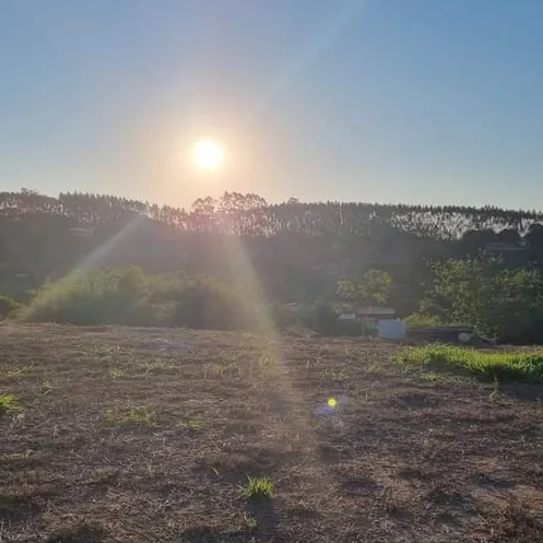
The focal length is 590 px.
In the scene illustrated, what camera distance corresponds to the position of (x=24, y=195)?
4794 cm

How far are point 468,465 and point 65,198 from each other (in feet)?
166

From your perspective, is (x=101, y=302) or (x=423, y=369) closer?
(x=423, y=369)

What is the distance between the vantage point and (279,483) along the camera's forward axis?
2.68 meters

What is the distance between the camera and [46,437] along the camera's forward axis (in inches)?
129

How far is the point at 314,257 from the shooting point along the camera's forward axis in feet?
137

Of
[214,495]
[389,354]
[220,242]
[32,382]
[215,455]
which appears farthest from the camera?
[220,242]

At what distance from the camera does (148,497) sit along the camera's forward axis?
247 cm

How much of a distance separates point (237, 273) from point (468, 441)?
30031 millimetres

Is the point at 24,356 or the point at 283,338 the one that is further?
the point at 283,338

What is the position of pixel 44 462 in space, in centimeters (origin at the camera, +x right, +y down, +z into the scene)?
(-112, 94, 286)

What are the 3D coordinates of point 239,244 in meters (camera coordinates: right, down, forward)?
(-2.32, -1.97, 43.41)

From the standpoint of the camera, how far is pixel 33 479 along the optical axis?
2633mm

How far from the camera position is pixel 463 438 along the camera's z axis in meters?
3.45

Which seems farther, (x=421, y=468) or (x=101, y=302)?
(x=101, y=302)

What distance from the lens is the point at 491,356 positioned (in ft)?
19.2

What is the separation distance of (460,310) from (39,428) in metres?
12.8

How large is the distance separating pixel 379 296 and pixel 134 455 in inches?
588

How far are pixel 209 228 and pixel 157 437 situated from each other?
42189mm

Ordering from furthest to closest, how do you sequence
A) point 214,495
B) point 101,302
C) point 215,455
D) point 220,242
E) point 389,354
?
1. point 220,242
2. point 101,302
3. point 389,354
4. point 215,455
5. point 214,495

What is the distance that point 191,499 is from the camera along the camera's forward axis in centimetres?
246

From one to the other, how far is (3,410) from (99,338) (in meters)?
4.26

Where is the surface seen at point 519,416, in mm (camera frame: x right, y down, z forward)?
(1647, 967, 3929)
